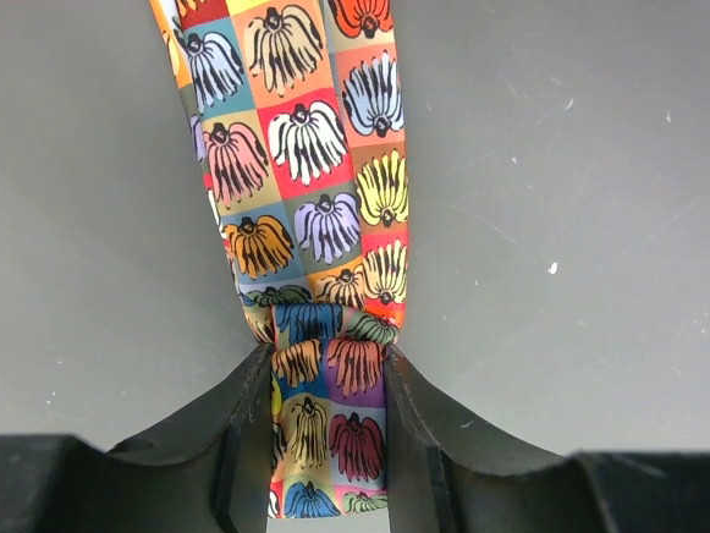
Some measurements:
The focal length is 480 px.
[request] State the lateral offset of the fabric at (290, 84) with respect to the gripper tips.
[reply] left by 1.0 cm
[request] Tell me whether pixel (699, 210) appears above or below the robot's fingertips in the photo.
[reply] above
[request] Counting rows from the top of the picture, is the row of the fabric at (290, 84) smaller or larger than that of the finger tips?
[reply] smaller
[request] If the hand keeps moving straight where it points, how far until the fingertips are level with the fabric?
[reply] around 3.2 cm
